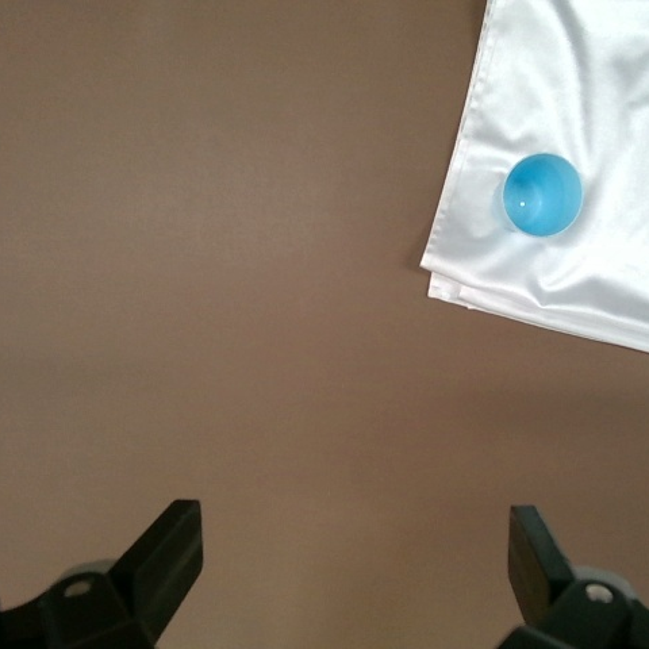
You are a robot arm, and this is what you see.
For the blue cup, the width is 0.072 m.
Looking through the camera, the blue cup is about 0.496 m away.
